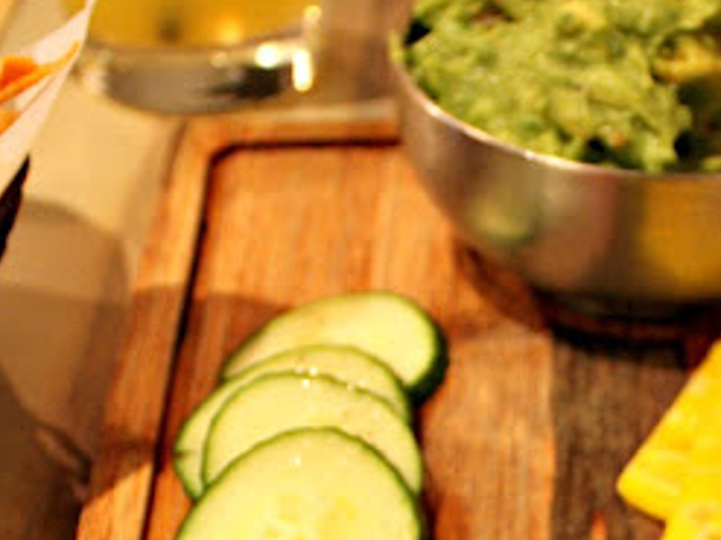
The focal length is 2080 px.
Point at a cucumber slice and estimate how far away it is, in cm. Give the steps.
Location: (310, 509)
Edges: (194, 506), (421, 512)
Size in pixels = √((421 − 194)² + (512 − 506)²) = 227 px
True size ≈ 4.4 cm
Depth = focal length × true size / size in pixels = 2080 × 4.4 / 227 = 40.3 cm
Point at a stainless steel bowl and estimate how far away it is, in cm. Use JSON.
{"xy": [631, 214], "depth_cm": 44.4}
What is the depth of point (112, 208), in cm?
52.5
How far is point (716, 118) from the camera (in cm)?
45.0
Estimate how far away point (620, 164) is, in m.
0.441
